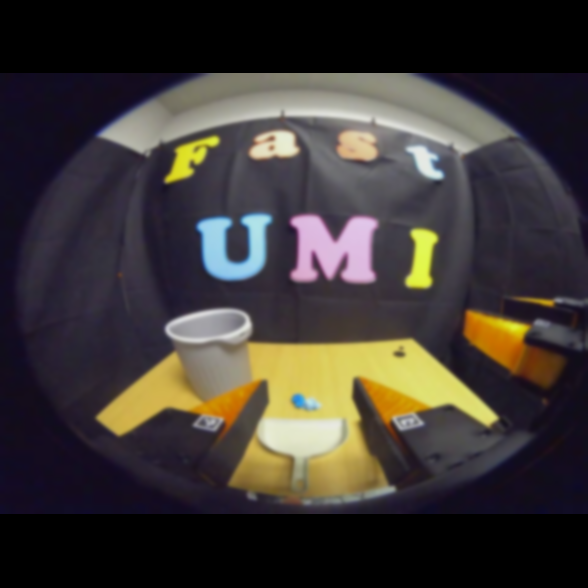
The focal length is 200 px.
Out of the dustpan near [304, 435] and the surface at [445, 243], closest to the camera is the dustpan near [304, 435].
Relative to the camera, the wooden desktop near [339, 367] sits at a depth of 607 mm.
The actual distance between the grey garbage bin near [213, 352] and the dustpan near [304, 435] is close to 284 mm.
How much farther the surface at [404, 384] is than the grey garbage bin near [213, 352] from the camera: 90 mm.
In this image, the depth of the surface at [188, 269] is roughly 743 mm.
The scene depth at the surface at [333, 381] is 529 mm.
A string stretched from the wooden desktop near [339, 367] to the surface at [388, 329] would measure 308 mm.
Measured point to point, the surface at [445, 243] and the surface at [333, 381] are 784 mm apart.
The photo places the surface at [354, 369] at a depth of 585 mm.
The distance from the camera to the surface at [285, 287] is 737 mm.
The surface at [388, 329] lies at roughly 754 mm from the camera.
